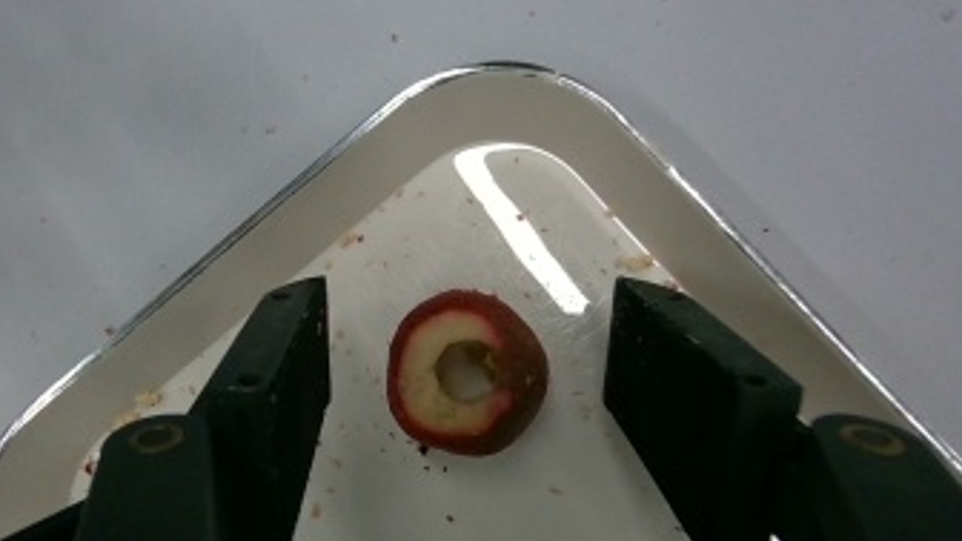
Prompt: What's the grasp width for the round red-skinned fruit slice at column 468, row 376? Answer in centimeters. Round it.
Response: ~3cm

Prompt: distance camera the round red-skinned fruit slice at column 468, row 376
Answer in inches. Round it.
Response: ~4in

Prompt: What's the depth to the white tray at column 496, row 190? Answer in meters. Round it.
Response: ~0.13m

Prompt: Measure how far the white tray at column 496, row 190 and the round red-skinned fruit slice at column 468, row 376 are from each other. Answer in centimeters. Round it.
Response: ~4cm

